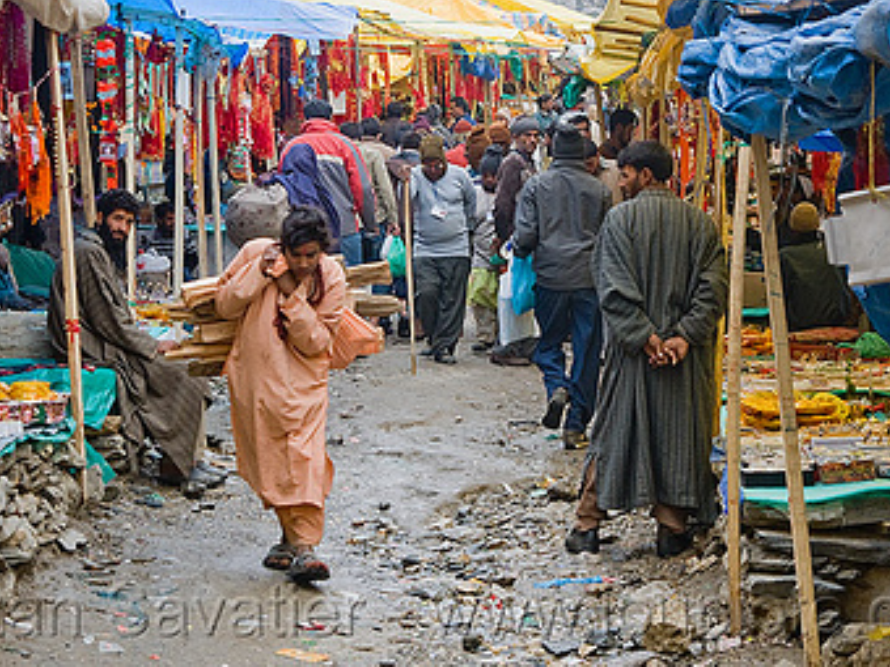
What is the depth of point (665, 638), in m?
5.266
